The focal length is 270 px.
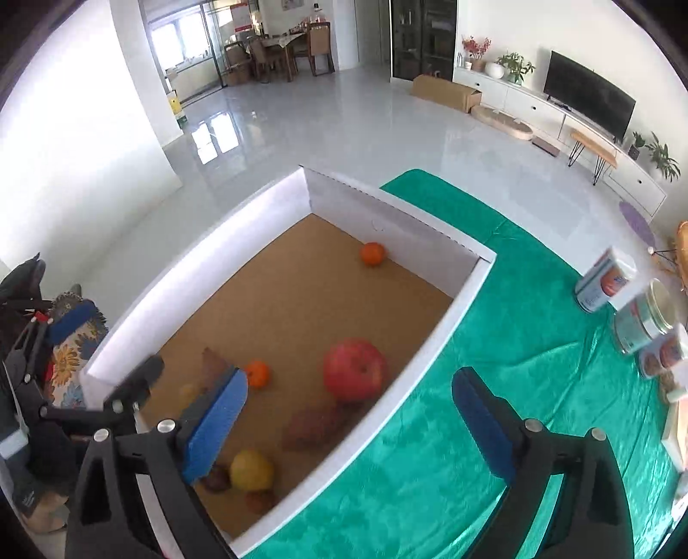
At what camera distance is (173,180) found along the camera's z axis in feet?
4.706

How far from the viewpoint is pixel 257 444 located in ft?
0.804

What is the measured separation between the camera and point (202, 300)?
1.101 ft

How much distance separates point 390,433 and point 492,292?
0.744ft

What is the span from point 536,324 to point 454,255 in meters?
0.171

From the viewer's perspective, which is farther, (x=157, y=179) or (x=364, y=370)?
(x=157, y=179)

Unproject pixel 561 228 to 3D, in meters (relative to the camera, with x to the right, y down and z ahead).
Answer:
(1.182, -0.369, 1.077)

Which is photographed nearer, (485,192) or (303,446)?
(303,446)

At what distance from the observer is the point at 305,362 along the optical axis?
292mm

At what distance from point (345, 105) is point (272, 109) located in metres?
0.762

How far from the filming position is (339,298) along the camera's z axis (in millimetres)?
331

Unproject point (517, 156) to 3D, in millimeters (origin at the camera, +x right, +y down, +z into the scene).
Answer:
(1231, -1010, 1432)

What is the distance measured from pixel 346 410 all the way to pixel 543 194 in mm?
1716

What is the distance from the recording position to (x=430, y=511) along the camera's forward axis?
0.200 m

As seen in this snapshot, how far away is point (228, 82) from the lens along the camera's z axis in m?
2.970

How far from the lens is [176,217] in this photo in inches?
52.43

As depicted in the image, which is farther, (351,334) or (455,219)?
(455,219)
